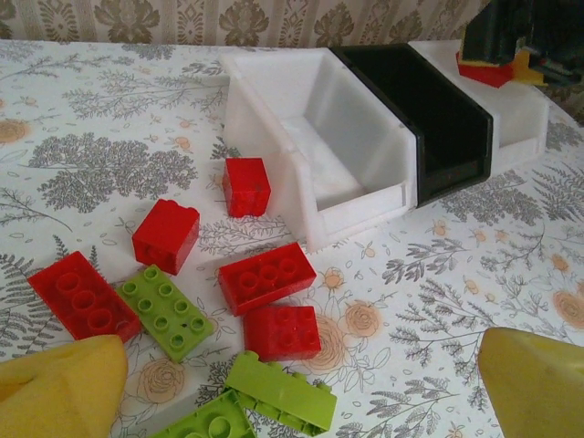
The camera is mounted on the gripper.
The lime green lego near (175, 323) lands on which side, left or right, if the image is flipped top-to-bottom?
Left.
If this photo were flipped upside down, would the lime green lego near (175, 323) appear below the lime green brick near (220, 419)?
Yes.
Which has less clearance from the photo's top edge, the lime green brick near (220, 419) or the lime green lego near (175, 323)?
The lime green lego.
